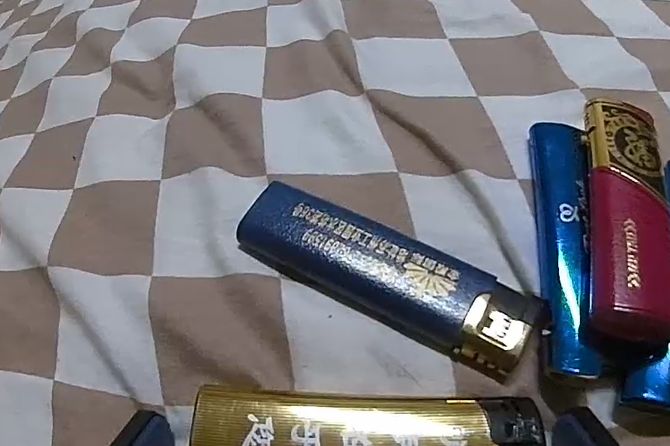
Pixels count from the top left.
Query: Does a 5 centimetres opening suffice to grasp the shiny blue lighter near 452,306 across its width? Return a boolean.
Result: true
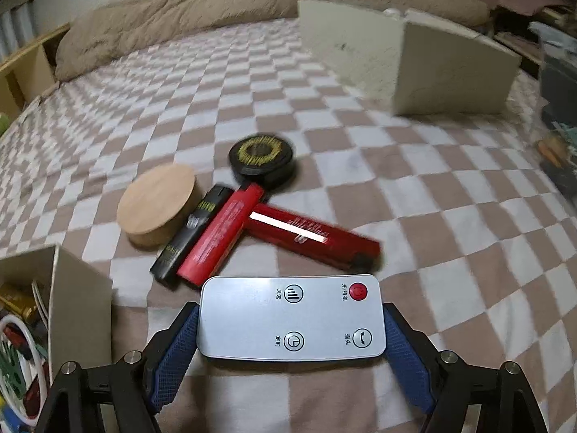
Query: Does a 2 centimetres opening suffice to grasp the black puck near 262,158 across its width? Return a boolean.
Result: false
